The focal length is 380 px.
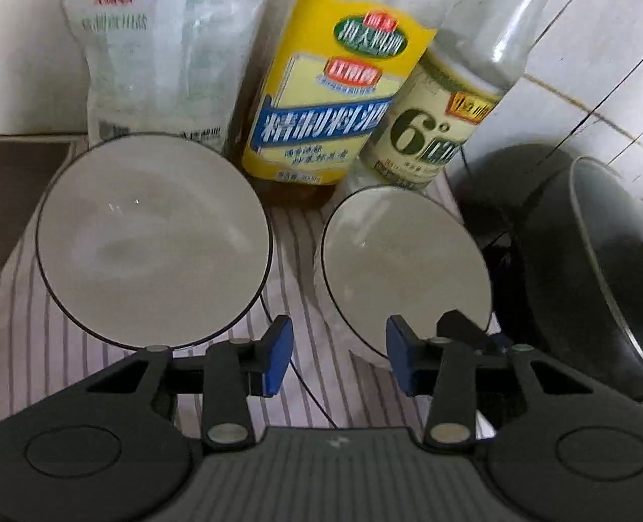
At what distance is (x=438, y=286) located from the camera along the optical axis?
243 mm

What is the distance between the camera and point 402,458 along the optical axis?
5.6 centimetres

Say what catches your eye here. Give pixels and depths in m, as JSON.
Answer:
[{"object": "bigger white bowl", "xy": [154, 242], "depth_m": 0.194}, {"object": "tabletop", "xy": [18, 322], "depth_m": 0.165}, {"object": "yellow-labelled bottle", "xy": [327, 90], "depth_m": 0.180}, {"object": "pale plastic pouch", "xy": [154, 59], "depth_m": 0.173}, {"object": "yellow-capped vinegar bottle", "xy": [449, 109], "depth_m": 0.209}, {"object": "smaller white bowl", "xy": [405, 273], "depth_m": 0.249}]

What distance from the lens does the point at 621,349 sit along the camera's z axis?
0.700 feet

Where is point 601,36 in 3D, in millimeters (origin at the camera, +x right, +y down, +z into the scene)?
(245, -193, 223)

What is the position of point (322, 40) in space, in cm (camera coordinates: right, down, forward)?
(0.0, -10.0, 15.4)

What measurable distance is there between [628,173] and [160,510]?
691mm

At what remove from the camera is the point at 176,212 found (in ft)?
0.67

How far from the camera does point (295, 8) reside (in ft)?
0.48

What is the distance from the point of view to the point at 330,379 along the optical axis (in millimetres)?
227

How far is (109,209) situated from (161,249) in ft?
0.12

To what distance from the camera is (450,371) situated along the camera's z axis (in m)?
0.08

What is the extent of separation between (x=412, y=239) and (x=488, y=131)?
17.3 centimetres

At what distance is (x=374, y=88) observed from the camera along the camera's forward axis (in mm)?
184

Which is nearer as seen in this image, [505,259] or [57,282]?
[57,282]

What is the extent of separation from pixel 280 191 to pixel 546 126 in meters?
0.29

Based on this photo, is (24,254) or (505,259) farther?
(505,259)

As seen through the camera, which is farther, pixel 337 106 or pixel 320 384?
pixel 320 384
